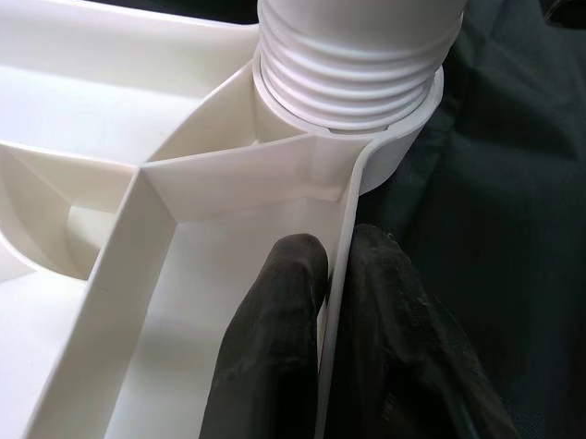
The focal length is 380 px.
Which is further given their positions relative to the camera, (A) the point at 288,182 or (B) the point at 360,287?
(A) the point at 288,182

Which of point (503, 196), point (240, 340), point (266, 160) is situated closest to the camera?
point (240, 340)

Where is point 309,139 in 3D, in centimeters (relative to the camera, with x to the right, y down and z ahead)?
(0.5, -2.3, 11.0)

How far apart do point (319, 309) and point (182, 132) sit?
0.088m

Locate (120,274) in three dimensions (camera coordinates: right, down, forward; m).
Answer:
(-0.052, 0.017, 0.114)

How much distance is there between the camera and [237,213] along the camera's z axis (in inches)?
5.65

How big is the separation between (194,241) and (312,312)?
8.5cm

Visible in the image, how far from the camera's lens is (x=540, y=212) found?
14.1 centimetres

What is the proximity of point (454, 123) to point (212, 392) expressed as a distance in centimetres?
15.0

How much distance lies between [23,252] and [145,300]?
4.1cm

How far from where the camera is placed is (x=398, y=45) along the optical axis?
0.083 m

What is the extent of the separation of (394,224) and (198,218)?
75 millimetres

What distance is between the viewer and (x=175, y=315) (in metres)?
0.130

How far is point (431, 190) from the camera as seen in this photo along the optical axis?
0.148 metres

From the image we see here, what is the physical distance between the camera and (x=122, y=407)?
11.7 cm

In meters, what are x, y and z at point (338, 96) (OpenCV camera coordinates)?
(0.012, -0.032, 0.099)

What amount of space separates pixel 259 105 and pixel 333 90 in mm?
31

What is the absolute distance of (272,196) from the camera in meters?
0.138

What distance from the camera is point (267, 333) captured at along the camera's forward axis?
0.195 feet

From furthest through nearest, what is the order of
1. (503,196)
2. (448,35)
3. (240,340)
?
1. (503,196)
2. (448,35)
3. (240,340)

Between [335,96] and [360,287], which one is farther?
[335,96]

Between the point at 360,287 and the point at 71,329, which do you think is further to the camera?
the point at 71,329

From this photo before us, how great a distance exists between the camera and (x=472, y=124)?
0.161 m
